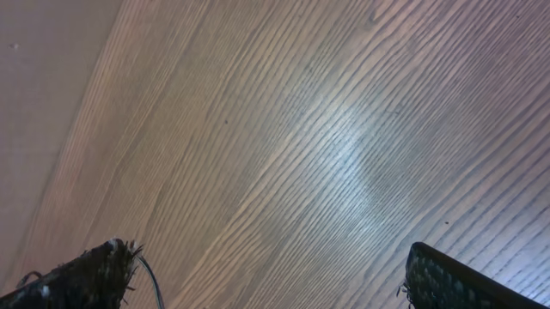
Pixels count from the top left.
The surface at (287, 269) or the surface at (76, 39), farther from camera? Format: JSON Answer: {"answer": "surface at (76, 39)"}
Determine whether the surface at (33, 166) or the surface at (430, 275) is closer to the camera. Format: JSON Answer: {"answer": "surface at (430, 275)"}
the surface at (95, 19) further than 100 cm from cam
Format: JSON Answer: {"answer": false}
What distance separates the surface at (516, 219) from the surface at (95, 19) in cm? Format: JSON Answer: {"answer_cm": 61.7}
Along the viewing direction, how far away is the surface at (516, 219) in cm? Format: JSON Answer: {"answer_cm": 24.7}
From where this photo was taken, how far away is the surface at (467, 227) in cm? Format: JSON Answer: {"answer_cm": 26.3}
